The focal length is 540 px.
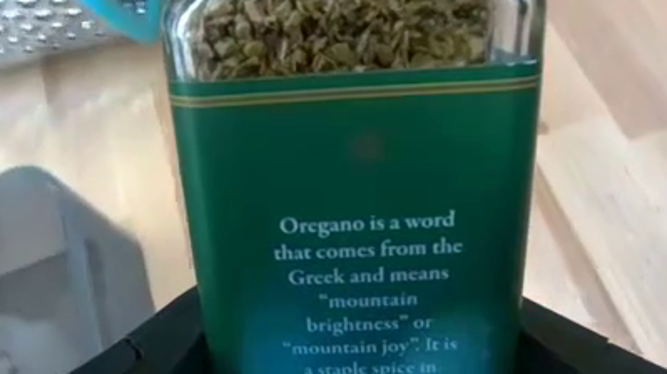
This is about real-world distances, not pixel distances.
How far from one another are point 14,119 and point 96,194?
0.314ft

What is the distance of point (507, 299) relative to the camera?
0.230ft

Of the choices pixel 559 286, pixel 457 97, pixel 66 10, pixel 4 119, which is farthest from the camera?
pixel 4 119

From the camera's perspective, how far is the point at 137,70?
352 millimetres

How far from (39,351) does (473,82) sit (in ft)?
1.04

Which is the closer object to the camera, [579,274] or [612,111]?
[579,274]

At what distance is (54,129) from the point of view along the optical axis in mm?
350

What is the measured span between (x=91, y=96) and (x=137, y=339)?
32.2 centimetres

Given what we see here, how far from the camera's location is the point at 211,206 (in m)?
0.07

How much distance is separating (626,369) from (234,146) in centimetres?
5.5

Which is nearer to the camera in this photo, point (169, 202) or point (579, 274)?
point (579, 274)

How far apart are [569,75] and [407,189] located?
0.26 m

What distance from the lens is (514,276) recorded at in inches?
2.74

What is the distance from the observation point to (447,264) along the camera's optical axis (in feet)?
0.22

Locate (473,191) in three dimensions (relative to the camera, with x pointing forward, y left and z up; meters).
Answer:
(0.065, -0.016, -0.001)

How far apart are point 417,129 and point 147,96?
1.029 feet

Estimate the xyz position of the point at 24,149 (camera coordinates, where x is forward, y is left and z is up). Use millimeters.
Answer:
(350, 207, 25)

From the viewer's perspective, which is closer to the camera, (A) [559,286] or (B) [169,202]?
(A) [559,286]

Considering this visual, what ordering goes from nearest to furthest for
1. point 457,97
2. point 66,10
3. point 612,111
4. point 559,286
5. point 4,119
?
point 457,97, point 559,286, point 612,111, point 66,10, point 4,119

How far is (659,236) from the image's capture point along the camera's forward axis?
25.7 centimetres

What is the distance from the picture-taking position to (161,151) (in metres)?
0.33

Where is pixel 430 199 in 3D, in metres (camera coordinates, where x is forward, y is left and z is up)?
(0.065, -0.011, -0.002)

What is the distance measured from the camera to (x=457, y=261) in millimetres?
67
